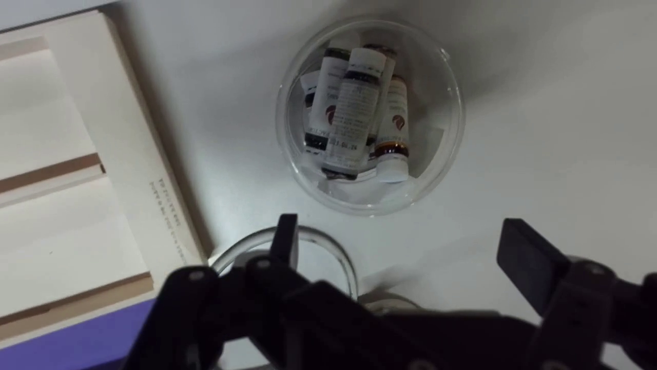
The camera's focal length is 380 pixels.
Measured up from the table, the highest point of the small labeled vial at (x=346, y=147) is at 67 millimeters.
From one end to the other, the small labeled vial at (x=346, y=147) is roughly 79 millimeters.
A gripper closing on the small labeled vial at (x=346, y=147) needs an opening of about 23 millimeters.
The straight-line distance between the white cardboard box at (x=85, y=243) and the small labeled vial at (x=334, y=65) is 217 millimeters.
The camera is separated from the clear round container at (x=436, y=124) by 306 millimeters.
